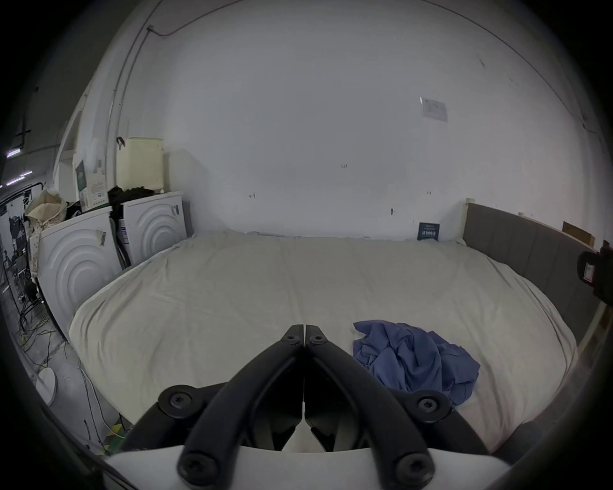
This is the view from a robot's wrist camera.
* **camera range to the spot at (x=421, y=126) (centimetres):** 89.7
* **the spot at (x=199, y=143) compared to the spot at (x=164, y=265), nearer:** spot at (x=164, y=265)
* **lens-to-spot at (x=178, y=272) distance (centimetres):** 63.4
* **the spot at (x=396, y=185) observed depth (centimetres):** 106.6
* **distance the spot at (x=338, y=102) to the spot at (x=421, y=126) (centimetres):** 58.6
* **the spot at (x=199, y=143) distance from the spot at (x=382, y=116) (centimetres):** 138.8
* **direct distance the spot at (x=164, y=265)–the spot at (x=396, y=185) (centimetres):** 140.0
